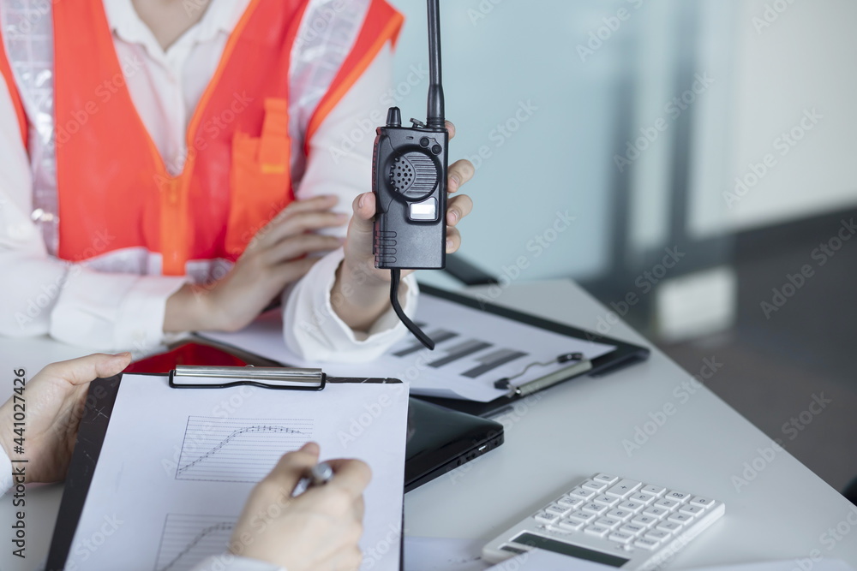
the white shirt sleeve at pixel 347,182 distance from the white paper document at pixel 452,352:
21 centimetres
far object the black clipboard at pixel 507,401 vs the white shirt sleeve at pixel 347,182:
the white shirt sleeve
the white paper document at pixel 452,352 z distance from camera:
107 centimetres
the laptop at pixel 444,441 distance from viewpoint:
90 centimetres
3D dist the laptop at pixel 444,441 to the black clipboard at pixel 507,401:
9 centimetres
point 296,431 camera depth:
84 centimetres
